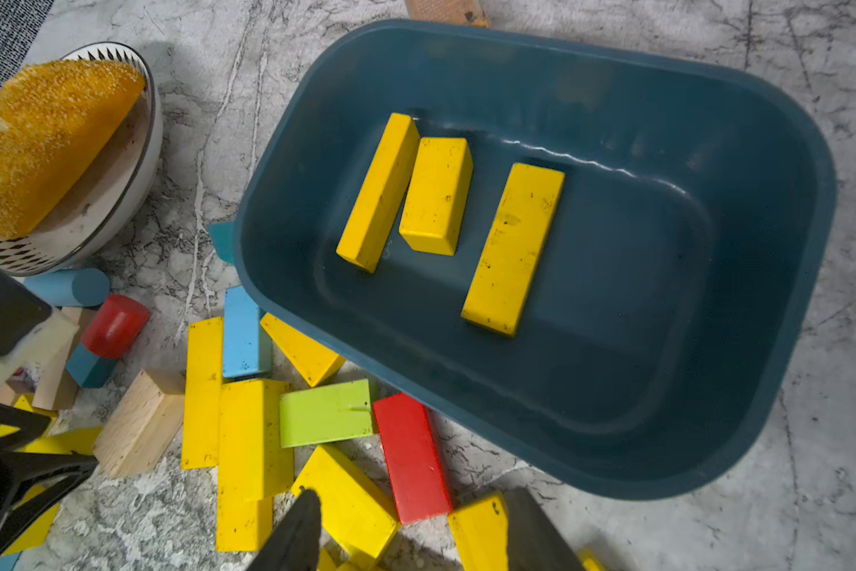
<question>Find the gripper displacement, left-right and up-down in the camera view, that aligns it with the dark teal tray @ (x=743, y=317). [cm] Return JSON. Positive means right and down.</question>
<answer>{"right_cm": 13.1, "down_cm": -1.1}</answer>
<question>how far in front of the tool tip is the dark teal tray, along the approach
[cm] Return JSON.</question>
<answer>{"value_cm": 7.2}</answer>
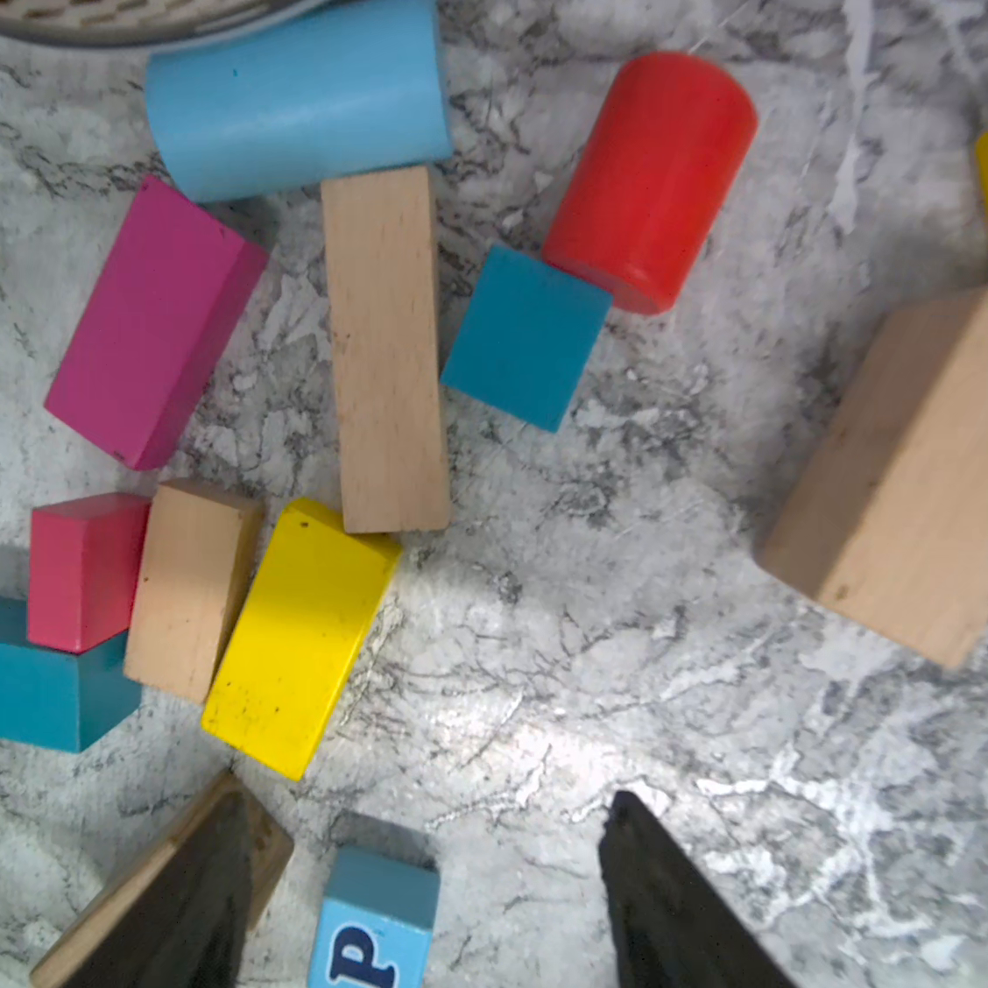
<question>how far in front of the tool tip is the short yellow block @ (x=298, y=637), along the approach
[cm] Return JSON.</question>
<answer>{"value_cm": 4.9}</answer>
